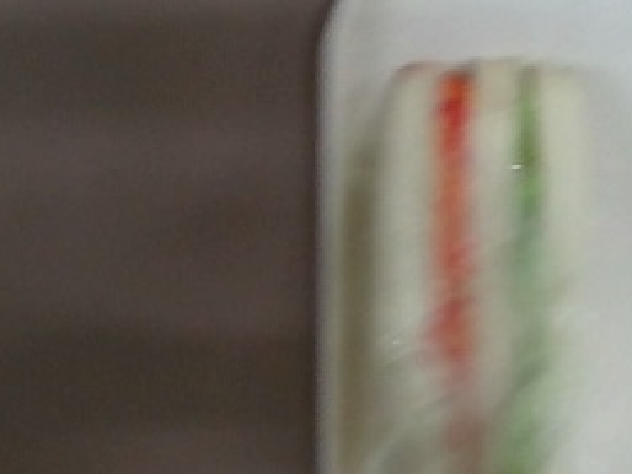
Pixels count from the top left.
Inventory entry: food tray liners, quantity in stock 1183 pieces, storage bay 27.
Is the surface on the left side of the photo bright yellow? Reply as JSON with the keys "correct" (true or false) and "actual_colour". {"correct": false, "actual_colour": "dark greyish brown"}
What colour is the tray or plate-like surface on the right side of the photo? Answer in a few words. White or pale grey
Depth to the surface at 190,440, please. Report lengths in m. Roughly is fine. 0.31 m
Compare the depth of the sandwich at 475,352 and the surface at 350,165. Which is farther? the surface at 350,165
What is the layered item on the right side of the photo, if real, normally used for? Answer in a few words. Eating as a snack or meal
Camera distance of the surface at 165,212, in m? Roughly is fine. 0.29 m
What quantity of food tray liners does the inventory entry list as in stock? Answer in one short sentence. The entry lists 1183 pieces in stock.
